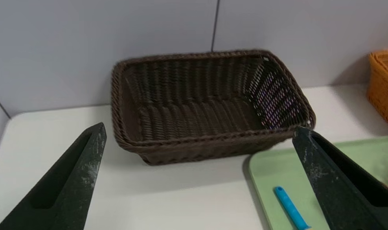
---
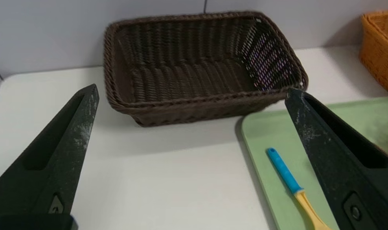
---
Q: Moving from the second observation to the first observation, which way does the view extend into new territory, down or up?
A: up
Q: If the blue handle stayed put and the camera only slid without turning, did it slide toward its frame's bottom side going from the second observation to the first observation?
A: no
